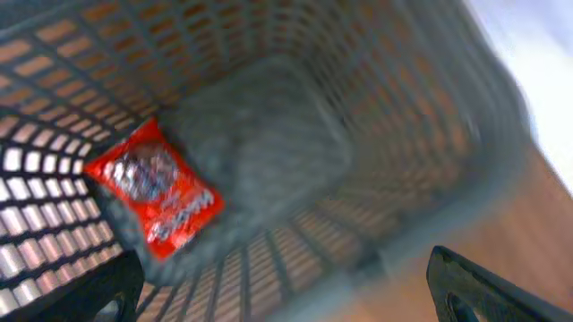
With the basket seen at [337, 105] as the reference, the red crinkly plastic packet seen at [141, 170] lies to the left in the picture.
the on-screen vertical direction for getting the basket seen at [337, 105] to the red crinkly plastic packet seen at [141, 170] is down
